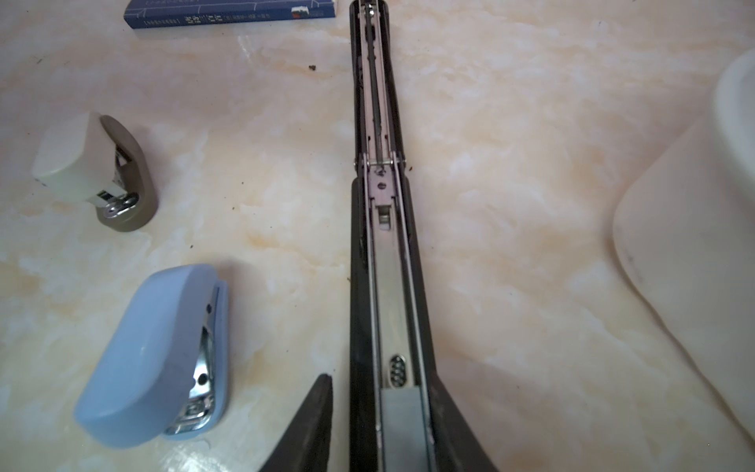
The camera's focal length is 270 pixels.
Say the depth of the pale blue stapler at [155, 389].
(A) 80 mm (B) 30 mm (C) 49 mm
A
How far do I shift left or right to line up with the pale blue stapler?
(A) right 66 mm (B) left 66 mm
B
